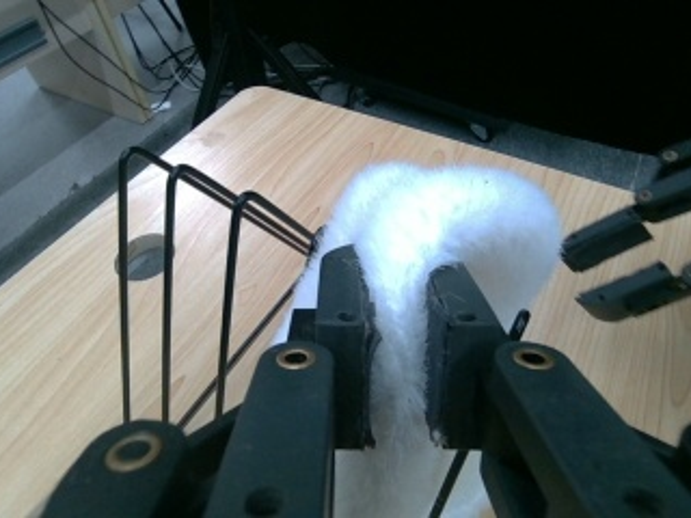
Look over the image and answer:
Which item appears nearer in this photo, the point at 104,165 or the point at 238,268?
the point at 238,268

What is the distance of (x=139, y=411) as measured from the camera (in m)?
0.30

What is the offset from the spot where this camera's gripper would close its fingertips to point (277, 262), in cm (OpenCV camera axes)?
(-6.1, -0.5, 25.4)

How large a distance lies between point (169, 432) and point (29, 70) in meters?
2.12

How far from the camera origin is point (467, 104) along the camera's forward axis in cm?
136.8

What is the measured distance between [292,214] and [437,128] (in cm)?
114.3

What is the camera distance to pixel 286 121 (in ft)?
1.59

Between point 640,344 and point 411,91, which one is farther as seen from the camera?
point 411,91

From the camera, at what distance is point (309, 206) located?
405 mm

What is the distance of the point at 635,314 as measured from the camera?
0.21m

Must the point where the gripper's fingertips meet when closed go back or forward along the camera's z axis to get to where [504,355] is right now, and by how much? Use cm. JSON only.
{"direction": "back", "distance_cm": 4.3}

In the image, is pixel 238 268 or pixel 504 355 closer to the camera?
pixel 504 355

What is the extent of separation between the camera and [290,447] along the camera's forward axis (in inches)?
2.08

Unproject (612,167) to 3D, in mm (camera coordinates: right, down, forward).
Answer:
(727, -251, 1280)

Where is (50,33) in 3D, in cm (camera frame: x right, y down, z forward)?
(-76.9, -58.9, 120.3)

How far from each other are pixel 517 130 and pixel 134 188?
1.25 metres

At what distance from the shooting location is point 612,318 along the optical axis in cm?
21.8

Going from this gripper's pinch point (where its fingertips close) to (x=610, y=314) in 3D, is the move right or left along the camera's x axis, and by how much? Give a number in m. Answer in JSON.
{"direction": "right", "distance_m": 0.113}

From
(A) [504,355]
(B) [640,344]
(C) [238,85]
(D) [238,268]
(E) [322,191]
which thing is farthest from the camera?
(C) [238,85]

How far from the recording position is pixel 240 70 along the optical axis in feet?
4.37

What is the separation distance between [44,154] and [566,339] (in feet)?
5.33

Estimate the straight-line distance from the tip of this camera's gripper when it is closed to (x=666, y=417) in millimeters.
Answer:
257

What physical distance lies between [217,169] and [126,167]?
0.881 feet

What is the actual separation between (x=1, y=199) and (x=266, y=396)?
1.61m

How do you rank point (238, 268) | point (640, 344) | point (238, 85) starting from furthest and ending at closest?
point (238, 85) → point (238, 268) → point (640, 344)

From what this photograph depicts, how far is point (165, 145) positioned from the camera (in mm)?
1447

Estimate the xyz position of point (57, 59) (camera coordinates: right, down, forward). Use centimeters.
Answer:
(-94.7, -65.7, 151.6)
